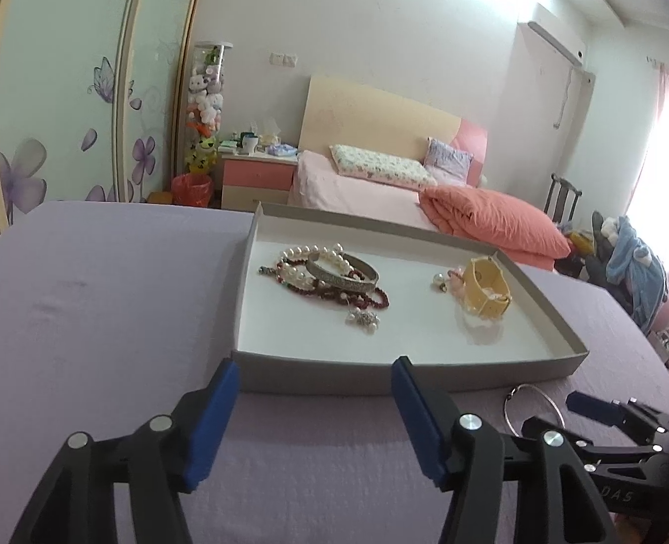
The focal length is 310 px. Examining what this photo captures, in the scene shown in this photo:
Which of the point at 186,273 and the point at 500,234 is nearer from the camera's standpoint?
the point at 186,273

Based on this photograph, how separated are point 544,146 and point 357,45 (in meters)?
2.014

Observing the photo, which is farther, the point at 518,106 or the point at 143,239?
the point at 518,106

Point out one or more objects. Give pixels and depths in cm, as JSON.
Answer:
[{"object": "purple cloth", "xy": [70, 313], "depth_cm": 16.4}]

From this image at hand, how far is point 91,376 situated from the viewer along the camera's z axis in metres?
0.134

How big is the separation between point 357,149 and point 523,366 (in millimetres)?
1978

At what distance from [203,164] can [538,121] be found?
2909mm

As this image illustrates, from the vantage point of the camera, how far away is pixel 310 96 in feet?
5.888

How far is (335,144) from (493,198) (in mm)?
1164

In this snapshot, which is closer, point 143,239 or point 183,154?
point 143,239

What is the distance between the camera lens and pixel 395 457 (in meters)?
0.147

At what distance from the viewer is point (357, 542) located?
3.96 inches

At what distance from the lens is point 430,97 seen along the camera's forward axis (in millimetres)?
1957

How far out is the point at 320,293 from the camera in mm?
249

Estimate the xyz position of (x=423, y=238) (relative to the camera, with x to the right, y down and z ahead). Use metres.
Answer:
(0.109, -0.041, 0.361)

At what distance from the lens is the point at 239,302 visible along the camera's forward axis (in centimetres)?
18.2

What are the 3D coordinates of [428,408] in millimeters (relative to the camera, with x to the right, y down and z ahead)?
(29, 41, 82)

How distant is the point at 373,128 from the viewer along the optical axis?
1973 mm
